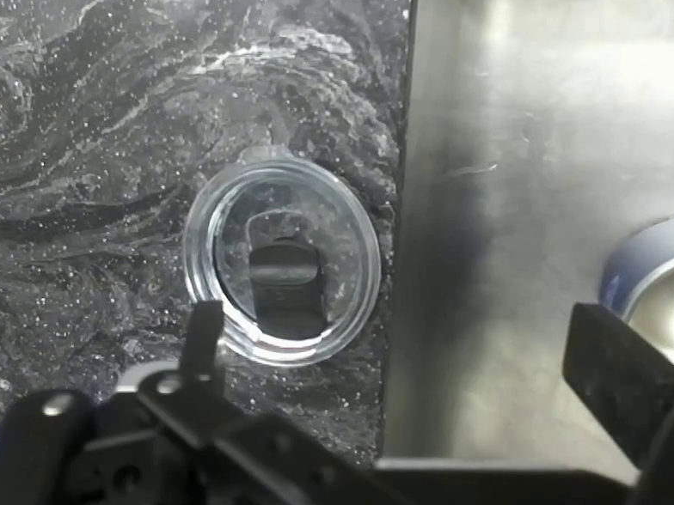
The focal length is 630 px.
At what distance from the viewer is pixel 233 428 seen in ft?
0.307

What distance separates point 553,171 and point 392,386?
163mm

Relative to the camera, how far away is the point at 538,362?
0.394 metres

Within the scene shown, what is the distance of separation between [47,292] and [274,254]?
0.142 m

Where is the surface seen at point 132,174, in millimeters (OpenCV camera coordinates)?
(-100, -38, 301)

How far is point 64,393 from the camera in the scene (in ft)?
0.346

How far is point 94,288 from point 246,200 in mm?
105

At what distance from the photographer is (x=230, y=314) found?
11.66 inches

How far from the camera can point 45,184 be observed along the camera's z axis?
0.320 meters

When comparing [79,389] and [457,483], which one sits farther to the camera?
[79,389]

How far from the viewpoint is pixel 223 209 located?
11.33 inches

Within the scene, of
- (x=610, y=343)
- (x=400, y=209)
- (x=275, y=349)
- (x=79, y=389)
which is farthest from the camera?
(x=79, y=389)

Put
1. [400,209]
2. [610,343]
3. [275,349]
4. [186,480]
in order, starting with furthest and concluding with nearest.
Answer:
[275,349]
[400,209]
[610,343]
[186,480]

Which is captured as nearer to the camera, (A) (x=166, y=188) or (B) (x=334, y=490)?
(B) (x=334, y=490)

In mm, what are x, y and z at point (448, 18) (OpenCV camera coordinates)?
(54, -116, 317)

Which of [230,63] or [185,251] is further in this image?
[185,251]

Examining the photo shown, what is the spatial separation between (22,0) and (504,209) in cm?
28.4

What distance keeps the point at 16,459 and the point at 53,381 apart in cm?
28.4

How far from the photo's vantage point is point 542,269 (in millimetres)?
383

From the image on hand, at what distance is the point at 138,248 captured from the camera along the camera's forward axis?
0.309m

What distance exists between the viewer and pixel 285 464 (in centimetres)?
8.7

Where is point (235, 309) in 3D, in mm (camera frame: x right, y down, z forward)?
(-48, 27, 295)

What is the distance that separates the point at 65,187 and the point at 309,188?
137 mm
